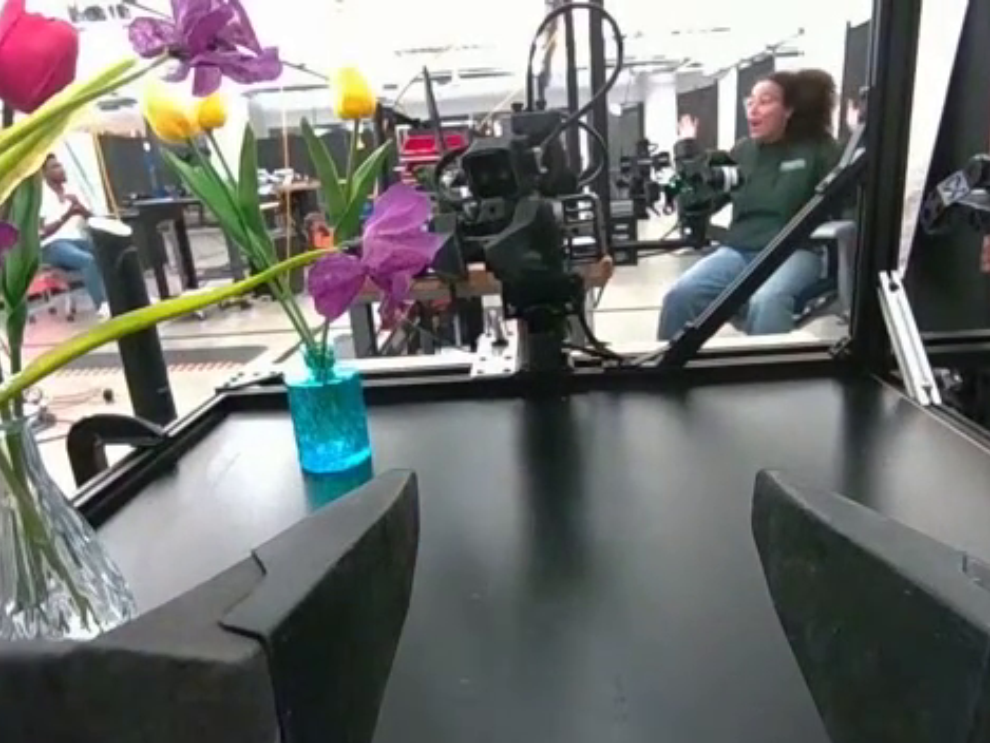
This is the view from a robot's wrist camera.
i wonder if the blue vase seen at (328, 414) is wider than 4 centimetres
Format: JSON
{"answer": true}

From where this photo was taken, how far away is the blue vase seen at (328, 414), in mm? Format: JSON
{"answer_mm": 586}

